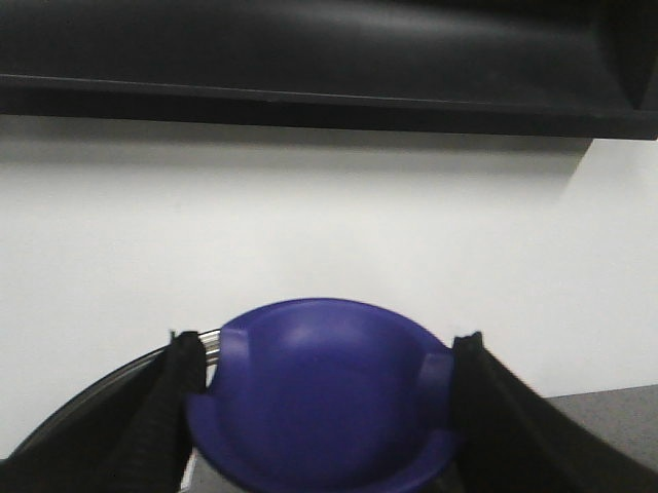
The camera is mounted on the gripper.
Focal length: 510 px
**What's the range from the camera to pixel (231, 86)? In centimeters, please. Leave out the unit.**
32.0

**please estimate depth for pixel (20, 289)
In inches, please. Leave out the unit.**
15.0

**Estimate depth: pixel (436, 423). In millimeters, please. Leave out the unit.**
103

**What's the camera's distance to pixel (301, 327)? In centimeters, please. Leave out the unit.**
12.4

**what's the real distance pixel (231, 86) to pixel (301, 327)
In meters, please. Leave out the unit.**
0.232

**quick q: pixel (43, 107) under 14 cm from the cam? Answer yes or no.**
no

